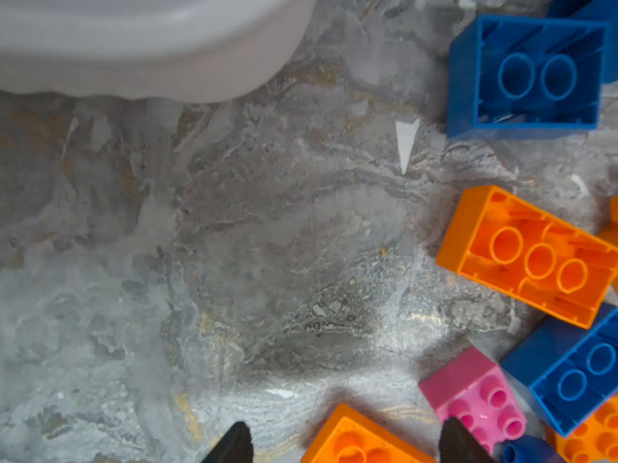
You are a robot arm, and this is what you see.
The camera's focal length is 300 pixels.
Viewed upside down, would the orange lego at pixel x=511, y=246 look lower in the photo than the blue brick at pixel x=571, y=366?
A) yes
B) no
A

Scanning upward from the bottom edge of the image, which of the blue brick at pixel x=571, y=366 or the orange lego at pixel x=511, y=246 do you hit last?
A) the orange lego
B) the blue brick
A

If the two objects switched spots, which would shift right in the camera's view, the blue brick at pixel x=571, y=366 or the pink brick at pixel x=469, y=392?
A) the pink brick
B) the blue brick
A

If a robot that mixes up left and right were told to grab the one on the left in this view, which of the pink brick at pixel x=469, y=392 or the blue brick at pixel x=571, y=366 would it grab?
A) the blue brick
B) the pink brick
A

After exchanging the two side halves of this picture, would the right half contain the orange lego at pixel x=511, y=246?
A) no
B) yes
A

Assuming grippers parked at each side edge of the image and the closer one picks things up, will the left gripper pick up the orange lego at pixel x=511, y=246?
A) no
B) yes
A

